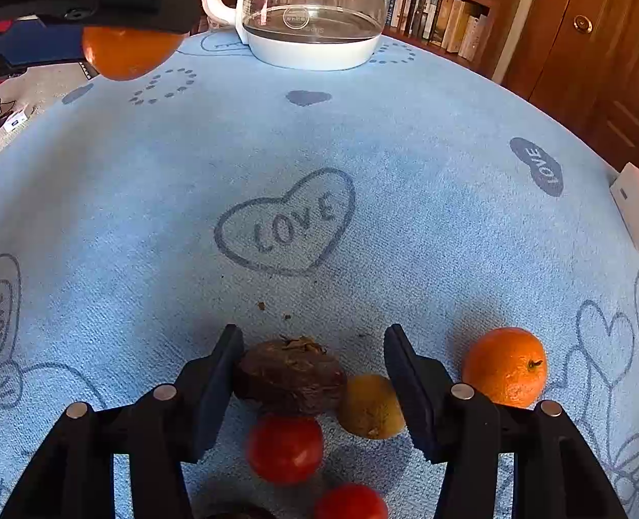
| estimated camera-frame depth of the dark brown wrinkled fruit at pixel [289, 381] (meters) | 0.09 |
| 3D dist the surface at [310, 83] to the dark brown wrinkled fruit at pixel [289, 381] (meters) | 0.25 |
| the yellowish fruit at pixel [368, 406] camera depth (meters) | 0.10 |
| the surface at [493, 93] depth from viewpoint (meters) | 0.29 |
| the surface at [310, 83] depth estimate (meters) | 0.24 |
